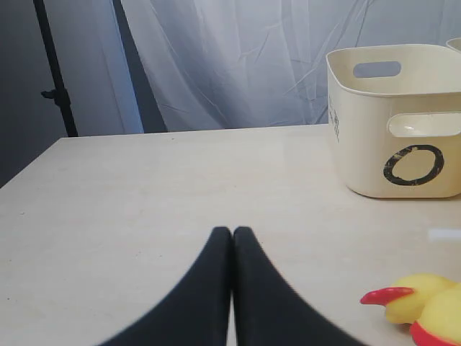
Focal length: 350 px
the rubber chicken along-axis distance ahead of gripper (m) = 0.11
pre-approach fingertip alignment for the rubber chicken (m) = 0.14 to the right; 0.12 down
